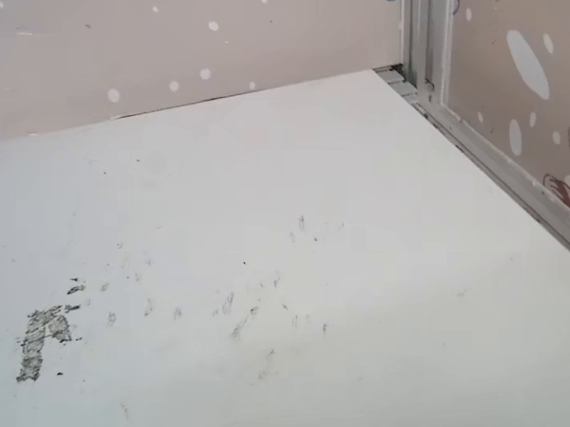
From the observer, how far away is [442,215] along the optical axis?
335 millimetres

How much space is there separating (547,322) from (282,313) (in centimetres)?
14.0

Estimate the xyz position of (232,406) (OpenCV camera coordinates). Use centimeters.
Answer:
(-2.1, 8.2, 24.8)

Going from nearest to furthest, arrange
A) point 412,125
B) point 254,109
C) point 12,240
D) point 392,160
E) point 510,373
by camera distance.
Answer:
point 510,373 < point 12,240 < point 392,160 < point 412,125 < point 254,109

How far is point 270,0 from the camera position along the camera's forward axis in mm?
504

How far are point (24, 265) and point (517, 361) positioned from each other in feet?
0.92

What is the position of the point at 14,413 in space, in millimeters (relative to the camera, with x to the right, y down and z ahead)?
(-116, 84, 264)

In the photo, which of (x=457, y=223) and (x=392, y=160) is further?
(x=392, y=160)

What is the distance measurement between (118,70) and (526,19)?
0.34 m

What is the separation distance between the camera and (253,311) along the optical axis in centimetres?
29.3

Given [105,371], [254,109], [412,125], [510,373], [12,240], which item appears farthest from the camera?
[254,109]

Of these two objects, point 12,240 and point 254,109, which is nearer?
point 12,240

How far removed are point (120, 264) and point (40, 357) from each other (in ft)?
0.21

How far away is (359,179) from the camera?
0.38 meters

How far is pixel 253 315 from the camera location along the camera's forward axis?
29.0 centimetres

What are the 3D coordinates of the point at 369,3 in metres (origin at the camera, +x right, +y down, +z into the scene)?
(0.086, -0.191, 0.524)

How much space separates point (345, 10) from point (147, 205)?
0.894ft

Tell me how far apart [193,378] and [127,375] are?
0.03 m

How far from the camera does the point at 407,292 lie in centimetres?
28.7

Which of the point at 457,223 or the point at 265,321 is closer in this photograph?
the point at 265,321

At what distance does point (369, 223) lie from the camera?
0.34 meters

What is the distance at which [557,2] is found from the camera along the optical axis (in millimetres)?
358

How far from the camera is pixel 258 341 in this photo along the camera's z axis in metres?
0.28
